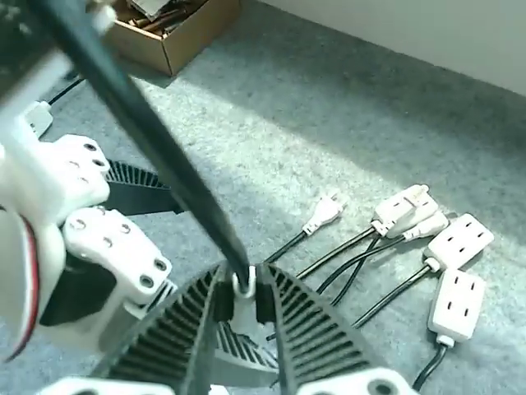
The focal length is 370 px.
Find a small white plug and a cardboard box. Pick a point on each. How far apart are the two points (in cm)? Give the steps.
Small white plug: pixel (329, 207), depth ≈ 32.9 cm
Cardboard box: pixel (168, 53), depth ≈ 41.8 cm
Gap in the image plane ≈ 23.9 cm
Depth gap = 41.8 − 32.9 = 8.9 cm
Straight-line distance = √(gap in the image plane² + depth gap²) = √(23.9² + 8.9²) = 25.5 cm
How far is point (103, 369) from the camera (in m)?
0.08
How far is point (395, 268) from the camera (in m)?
0.31
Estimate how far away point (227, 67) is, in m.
0.44
